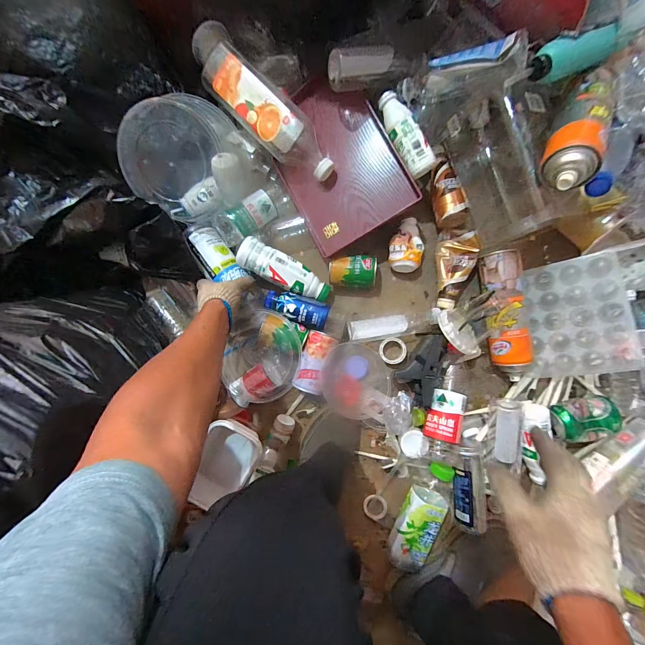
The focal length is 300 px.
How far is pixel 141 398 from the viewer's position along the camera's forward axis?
0.943 feet

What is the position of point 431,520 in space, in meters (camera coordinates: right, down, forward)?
(0.190, 0.346, 0.520)

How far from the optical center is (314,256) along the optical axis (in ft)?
2.130

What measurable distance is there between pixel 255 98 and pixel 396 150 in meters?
0.254

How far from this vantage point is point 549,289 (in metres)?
0.557

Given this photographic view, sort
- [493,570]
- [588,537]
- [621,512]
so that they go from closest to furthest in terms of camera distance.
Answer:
[588,537] < [493,570] < [621,512]

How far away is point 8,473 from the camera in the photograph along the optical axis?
242mm

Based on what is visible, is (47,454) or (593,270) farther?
(593,270)

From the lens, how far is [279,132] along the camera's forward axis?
52.1 centimetres

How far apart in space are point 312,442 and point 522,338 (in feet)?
1.425

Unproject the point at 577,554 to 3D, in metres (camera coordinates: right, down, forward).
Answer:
(0.223, 0.203, 0.261)

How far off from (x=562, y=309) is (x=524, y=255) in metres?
0.133

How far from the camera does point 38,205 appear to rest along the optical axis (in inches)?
19.92

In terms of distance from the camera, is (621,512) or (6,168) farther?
(621,512)

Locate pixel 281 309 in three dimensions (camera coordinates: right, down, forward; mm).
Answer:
(-82, -26, 589)

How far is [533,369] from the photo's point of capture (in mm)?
581

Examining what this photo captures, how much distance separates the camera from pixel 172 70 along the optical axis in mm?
560

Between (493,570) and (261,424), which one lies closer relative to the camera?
(493,570)

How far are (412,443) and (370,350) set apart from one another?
194 mm

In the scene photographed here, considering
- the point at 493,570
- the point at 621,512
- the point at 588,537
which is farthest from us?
the point at 621,512

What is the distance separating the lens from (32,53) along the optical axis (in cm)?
44.2

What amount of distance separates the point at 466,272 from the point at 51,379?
649mm

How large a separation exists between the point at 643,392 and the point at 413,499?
1.524ft
